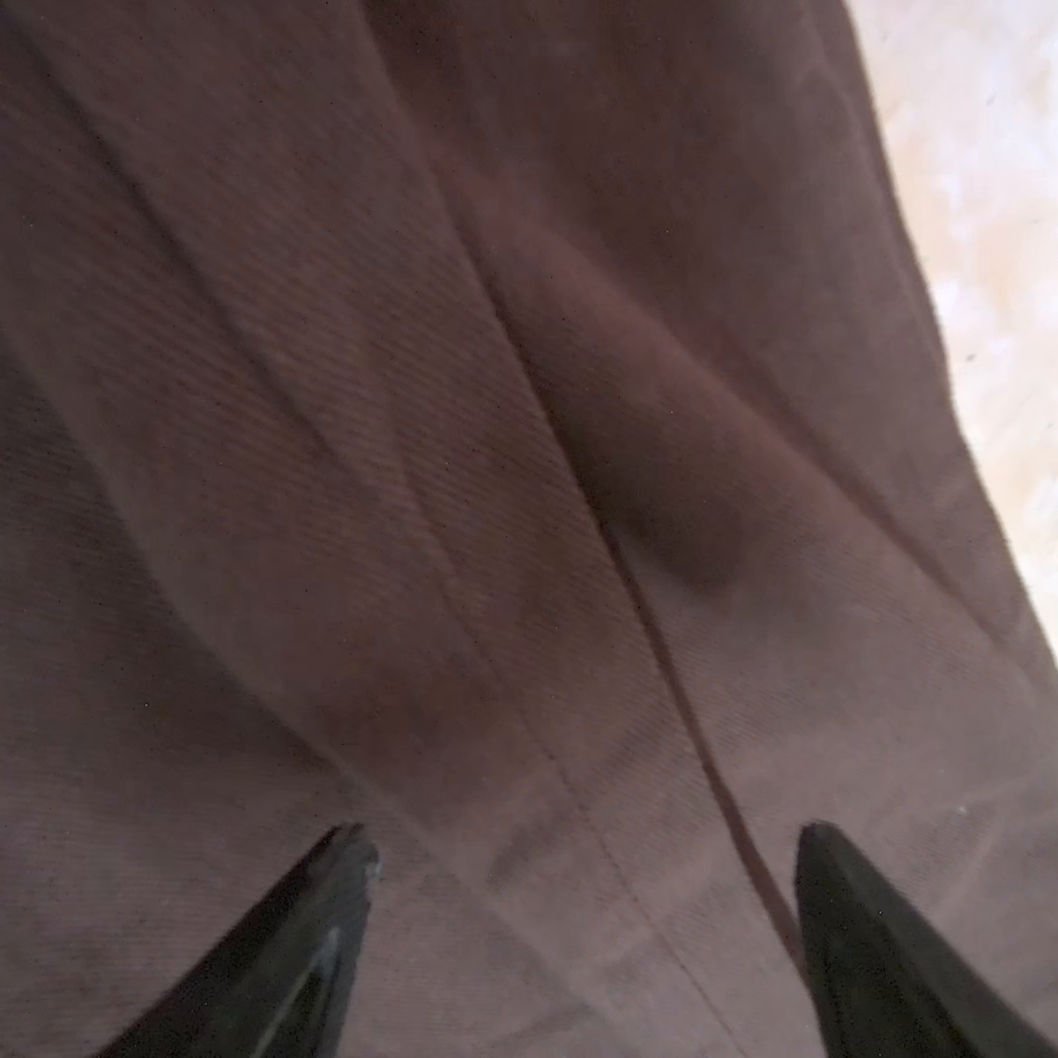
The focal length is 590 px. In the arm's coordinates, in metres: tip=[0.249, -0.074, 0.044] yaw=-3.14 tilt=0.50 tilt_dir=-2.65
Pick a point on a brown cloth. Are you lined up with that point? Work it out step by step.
Brown cloth: at (543, 270)
Where the gripper would land: (523, 766)
Gap right in the image ≈ 0.006 m
Gap up in the image ≈ 0.087 m
Image right, in the arm's axes = (cos(yaw), sin(yaw)) = (cos(-3.14), sin(-3.14)) = (-1.000, -0.002)
Image up, in the arm's axes = (-sin(yaw), cos(yaw)) = (0.002, -1.000)
Move = gap right * image right + gap up * image up = 0.006 * (-1.000, -0.002) + 0.087 * (0.002, -1.000) = (-0.006, -0.087) m
Target = tip + move = (0.249, -0.074) + (-0.006, -0.087) = (0.243, -0.161) m
Length of the move = sqrt((-0.006)^2 + (-0.087)^2) = 0.087 m
Lined up (within 0.02 m)? 0.087 >= 0.02, so no
